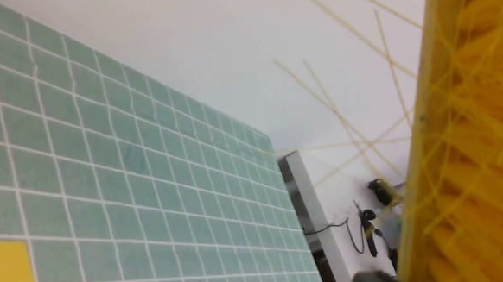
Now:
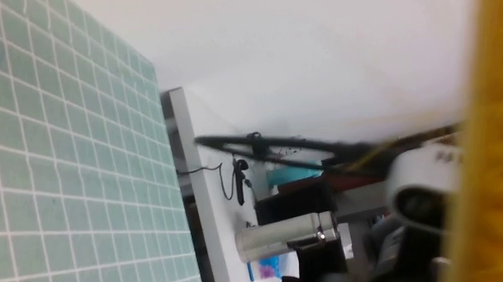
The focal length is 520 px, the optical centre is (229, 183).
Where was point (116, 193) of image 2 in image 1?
[252, 266]
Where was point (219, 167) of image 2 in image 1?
[345, 222]
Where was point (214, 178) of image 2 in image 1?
[343, 234]
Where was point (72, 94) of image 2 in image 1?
[202, 181]
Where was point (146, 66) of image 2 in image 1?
[262, 139]
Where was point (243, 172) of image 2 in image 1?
[371, 221]
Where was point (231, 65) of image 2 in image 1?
[343, 122]
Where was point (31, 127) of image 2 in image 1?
[173, 219]
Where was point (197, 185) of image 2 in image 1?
[326, 244]
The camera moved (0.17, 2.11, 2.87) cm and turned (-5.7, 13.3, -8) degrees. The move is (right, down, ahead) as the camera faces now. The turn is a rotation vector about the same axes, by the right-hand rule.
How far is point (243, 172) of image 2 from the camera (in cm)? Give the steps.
Match in image 1: (371, 221)
Lens distortion: small
Corrected for the turn = (371, 221) rotated by (5.7, -13.3, 8) degrees = (244, 179)
Parallax in y = 179 - 172 = 7 px, too small to triangulate
Depth ≈ 151.1 cm
